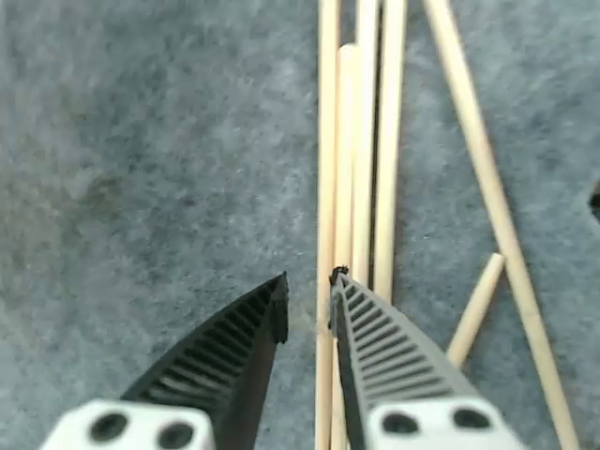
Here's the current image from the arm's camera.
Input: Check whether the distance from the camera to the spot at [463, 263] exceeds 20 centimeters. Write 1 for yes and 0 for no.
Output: 0
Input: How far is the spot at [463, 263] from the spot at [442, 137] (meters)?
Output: 0.042 meters.
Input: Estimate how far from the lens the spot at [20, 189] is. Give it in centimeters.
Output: 15.1 centimeters.
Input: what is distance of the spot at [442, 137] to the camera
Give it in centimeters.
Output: 13.4 centimeters.
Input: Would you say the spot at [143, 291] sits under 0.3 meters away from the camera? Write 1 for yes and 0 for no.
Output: 1
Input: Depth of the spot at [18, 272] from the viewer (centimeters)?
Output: 15.6 centimeters.
